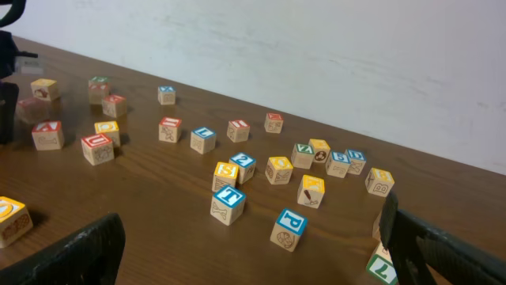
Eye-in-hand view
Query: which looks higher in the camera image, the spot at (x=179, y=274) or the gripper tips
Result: The gripper tips are higher in the camera image.
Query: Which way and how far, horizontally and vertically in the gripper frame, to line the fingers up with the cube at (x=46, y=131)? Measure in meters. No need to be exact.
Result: Shift 0.28 meters left and 0.06 meters down.
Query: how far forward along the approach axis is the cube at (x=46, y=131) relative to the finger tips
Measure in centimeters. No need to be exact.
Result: 25 centimeters ahead.
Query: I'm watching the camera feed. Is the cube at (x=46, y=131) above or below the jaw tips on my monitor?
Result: In the camera image, the cube at (x=46, y=131) is above the jaw tips.
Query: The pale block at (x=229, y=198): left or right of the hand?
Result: Left.
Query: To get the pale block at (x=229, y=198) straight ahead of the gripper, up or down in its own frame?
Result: The gripper should go down.
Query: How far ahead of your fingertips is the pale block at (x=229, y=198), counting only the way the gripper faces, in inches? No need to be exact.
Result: Something like 7 inches.
